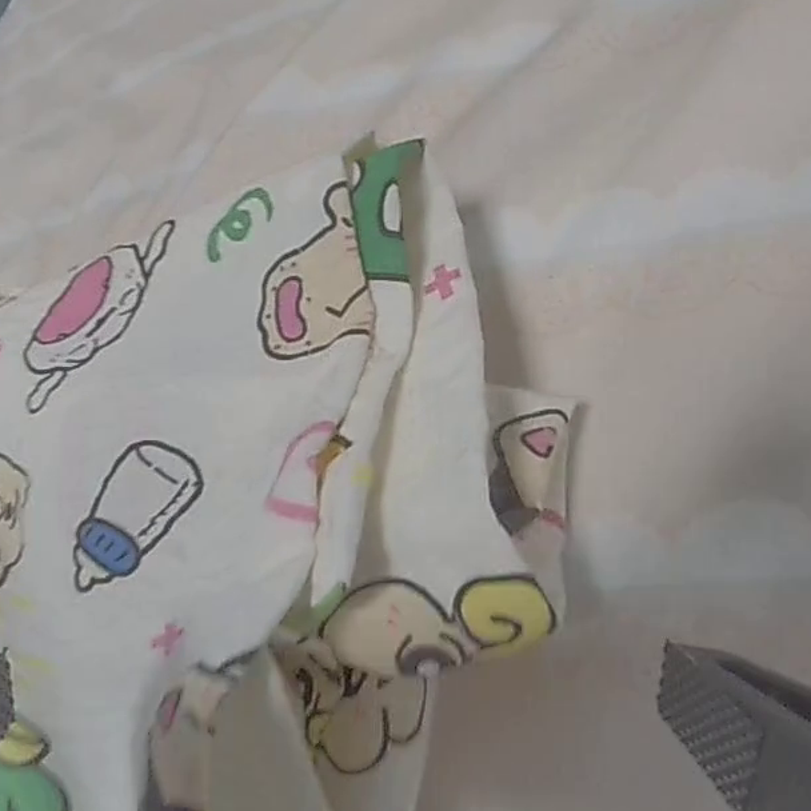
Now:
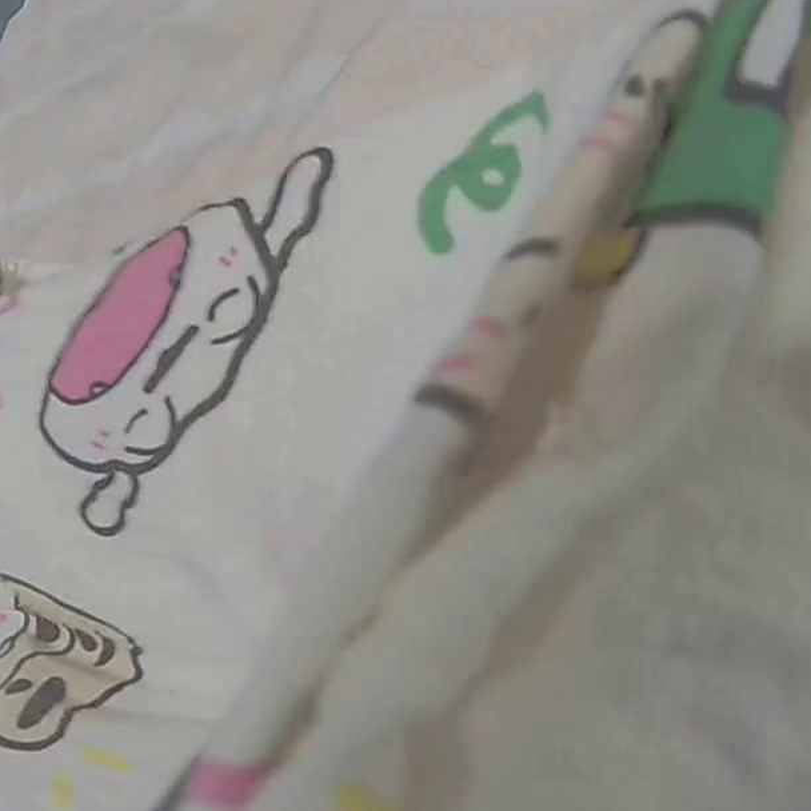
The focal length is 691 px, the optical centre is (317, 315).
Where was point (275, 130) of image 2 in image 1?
[169, 193]
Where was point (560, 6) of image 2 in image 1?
[340, 115]
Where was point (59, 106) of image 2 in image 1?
[19, 160]
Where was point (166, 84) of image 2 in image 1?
[99, 151]
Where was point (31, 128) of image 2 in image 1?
out of view
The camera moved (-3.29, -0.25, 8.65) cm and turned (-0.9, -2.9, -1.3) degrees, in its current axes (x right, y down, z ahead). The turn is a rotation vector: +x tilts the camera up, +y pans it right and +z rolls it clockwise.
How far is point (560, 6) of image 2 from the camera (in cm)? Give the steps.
In image 1: (340, 115)
Lens distortion: too large to triangulate
Estimated depth ≈ 14.1 cm
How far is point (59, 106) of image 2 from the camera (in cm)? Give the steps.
In image 1: (19, 160)
Lens distortion: too large to triangulate
Estimated depth ≈ 31.8 cm
